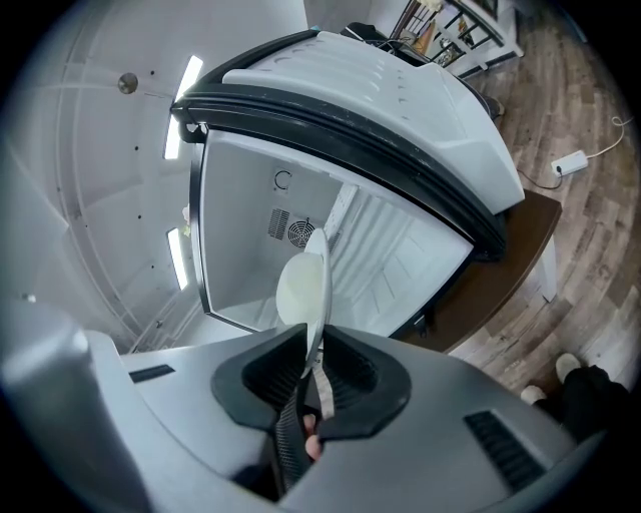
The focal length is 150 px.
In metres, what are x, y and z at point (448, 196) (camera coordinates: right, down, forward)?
(0.129, -0.057, 0.120)

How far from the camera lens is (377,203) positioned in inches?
14.46

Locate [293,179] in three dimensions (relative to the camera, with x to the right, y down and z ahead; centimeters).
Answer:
(-6.2, -18.1, 34.8)

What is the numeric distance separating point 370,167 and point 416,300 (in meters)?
0.267

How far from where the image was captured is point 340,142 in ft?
0.354

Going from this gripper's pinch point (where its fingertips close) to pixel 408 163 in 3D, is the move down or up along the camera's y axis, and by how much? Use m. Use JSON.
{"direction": "up", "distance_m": 0.131}

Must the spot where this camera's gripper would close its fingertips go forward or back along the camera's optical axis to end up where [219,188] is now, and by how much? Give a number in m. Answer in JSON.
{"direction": "forward", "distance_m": 0.091}

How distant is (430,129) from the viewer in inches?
3.96

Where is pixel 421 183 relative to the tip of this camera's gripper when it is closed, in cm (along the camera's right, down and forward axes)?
(10.3, -11.9, 1.3)

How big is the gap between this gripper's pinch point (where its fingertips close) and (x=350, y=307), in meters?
0.429

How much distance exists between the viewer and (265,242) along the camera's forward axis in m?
0.446

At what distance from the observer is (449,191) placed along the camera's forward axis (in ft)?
0.382

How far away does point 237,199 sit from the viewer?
260 mm

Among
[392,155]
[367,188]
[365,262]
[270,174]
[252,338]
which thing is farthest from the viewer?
[365,262]

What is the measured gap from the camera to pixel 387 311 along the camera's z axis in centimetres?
33.8

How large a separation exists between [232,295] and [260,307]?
0.082 meters

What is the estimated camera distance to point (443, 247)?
23.6 centimetres

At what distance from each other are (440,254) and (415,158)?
0.706ft

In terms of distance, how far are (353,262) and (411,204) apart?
12.11 inches

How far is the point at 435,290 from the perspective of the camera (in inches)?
9.31

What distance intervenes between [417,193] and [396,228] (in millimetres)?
282

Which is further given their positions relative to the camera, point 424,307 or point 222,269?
point 222,269

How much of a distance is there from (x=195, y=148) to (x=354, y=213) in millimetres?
353

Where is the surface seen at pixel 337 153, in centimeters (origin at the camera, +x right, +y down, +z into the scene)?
(1.6, -8.8, 12.0)

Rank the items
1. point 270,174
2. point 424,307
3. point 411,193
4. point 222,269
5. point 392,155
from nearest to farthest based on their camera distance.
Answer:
point 392,155 < point 411,193 < point 424,307 < point 222,269 < point 270,174

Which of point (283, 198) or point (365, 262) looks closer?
point (283, 198)

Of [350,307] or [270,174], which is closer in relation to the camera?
[270,174]
